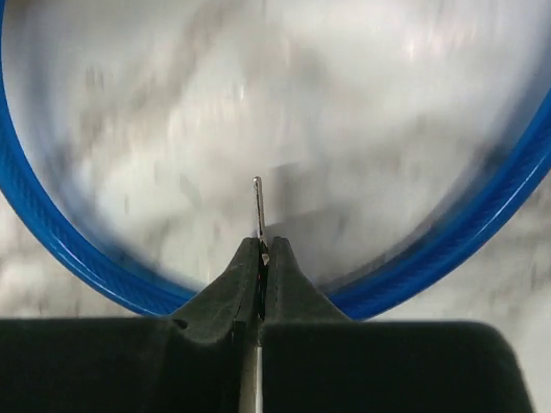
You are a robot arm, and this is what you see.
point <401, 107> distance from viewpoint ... 13.3 cm
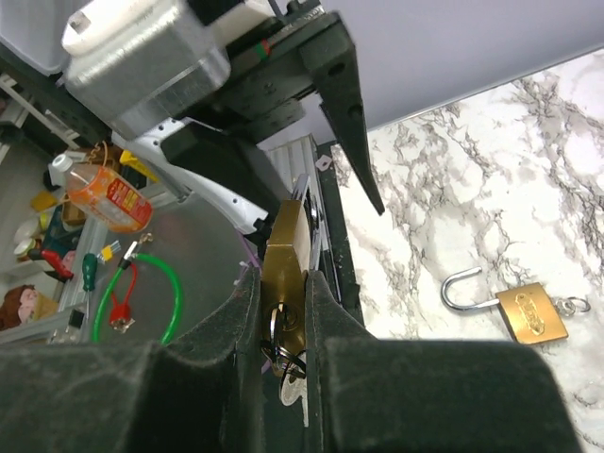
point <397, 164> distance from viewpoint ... 62.8 cm
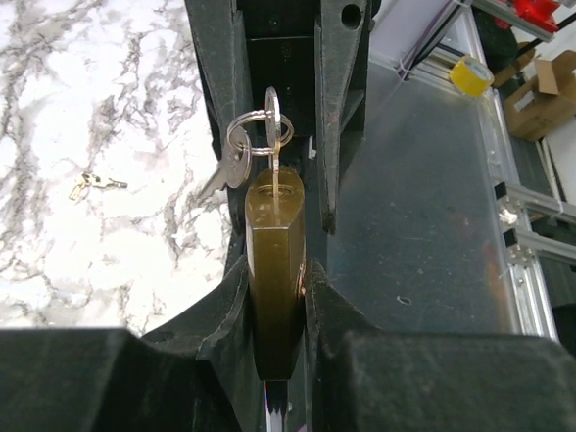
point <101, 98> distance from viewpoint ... 55.6 cm
